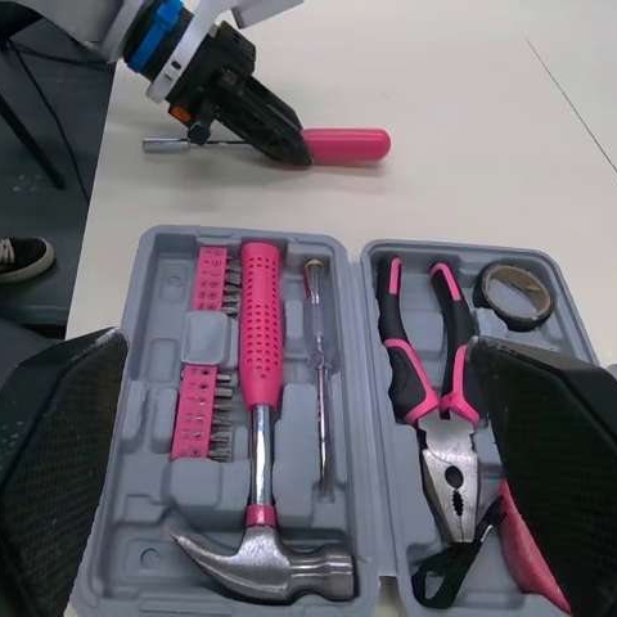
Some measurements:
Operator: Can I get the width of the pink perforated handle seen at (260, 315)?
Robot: ~2.1 cm.
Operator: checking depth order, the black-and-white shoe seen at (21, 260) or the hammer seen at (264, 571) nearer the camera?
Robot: The hammer.
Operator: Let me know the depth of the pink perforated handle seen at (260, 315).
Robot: ~26.0 cm.
